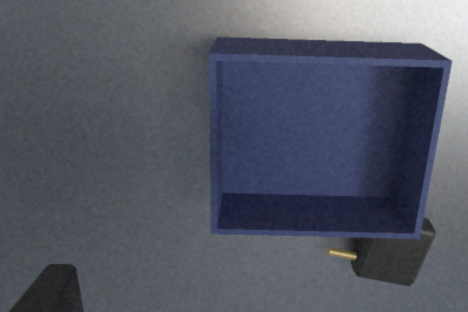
The plug at [390, 257] is on the left or the right of the end effector? Answer: right
gripper has to go right for the tray at [323, 136]? Answer: yep
Is the tool tip left of the spot at pixel [124, 123]? Answer: nope
